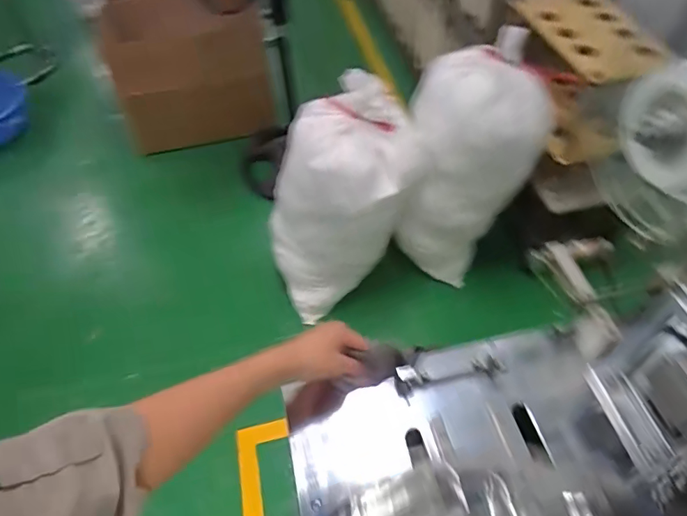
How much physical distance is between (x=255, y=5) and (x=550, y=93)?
105.4 centimetres

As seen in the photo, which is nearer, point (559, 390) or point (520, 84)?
point (559, 390)

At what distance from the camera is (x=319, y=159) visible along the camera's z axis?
1.26 m

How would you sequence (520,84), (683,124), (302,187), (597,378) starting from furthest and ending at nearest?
(302,187)
(520,84)
(597,378)
(683,124)

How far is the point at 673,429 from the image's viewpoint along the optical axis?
59.3 cm

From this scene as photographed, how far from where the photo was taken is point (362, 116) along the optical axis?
130.4cm

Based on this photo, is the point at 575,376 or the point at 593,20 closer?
the point at 575,376

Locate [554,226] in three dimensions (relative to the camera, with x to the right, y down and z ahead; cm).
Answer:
(59.6, -8.8, 138.2)

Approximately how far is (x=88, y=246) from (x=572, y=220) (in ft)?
5.97

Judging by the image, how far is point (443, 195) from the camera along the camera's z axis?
1.38 m

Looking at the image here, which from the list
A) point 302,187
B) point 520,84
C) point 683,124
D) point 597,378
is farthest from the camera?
point 302,187

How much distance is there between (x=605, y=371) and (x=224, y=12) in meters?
1.63

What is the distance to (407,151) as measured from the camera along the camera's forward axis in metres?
1.26

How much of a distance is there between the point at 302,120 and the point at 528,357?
86.8 centimetres

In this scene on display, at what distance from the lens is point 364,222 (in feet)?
4.52

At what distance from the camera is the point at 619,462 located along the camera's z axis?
0.63 m

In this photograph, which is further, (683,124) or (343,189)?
(343,189)

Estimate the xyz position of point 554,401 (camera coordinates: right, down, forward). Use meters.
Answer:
(0.284, 0.192, 0.655)

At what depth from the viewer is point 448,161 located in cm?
130.5

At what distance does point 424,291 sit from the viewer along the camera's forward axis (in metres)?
1.64

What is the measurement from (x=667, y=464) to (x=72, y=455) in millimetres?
650

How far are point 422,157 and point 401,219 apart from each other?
21.0 cm

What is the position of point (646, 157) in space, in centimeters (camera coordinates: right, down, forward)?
(33.7, -11.2, 54.2)
